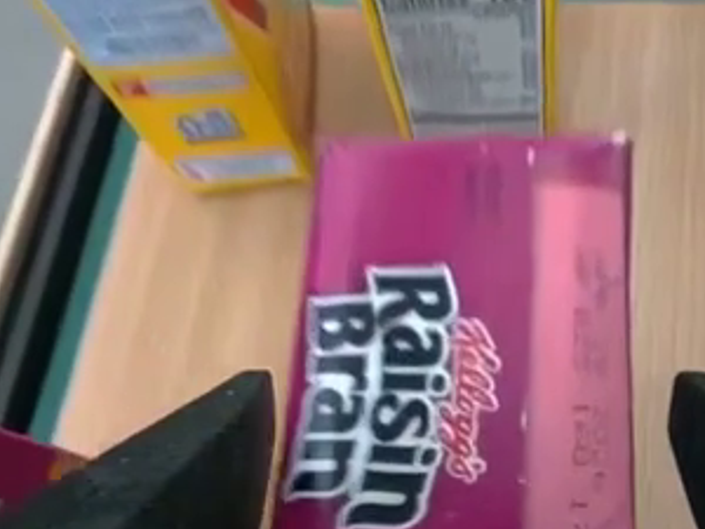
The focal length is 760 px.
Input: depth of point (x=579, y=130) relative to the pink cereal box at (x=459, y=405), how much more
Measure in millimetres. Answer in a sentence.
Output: Measured from the camera, point (x=579, y=130) sits behind the pink cereal box at (x=459, y=405) by 145 millimeters.
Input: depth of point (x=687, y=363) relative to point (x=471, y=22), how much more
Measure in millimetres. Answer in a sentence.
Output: Measured from the camera, point (x=687, y=363) sits behind point (x=471, y=22) by 29 millimeters.
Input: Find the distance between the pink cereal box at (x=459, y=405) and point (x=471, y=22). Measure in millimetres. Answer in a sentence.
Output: The segment joining the pink cereal box at (x=459, y=405) and point (x=471, y=22) has a length of 109 millimeters.
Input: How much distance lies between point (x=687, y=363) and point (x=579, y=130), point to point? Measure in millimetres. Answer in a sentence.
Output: A straight line from point (x=687, y=363) to point (x=579, y=130) would be 78 millimeters long.
